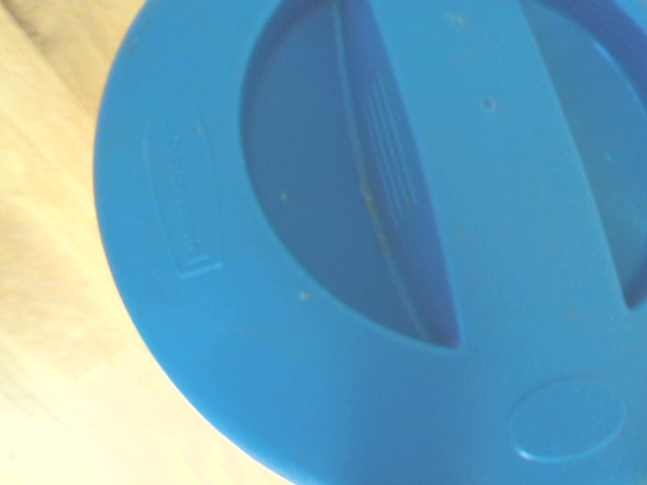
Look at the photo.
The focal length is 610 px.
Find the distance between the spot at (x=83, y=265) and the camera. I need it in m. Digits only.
0.330

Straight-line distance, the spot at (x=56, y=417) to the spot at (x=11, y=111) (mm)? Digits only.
180

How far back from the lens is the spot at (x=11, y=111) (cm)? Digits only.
29.0

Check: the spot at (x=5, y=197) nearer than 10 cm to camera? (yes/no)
No

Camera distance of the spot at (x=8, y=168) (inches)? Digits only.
11.8

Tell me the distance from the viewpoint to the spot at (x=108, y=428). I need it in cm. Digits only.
37.7

